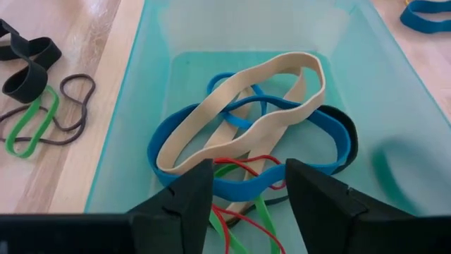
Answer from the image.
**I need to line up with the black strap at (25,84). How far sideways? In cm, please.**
left 18.1

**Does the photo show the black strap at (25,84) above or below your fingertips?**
above

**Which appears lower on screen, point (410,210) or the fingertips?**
point (410,210)

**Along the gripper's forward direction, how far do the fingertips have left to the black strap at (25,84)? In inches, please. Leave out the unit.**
3.8

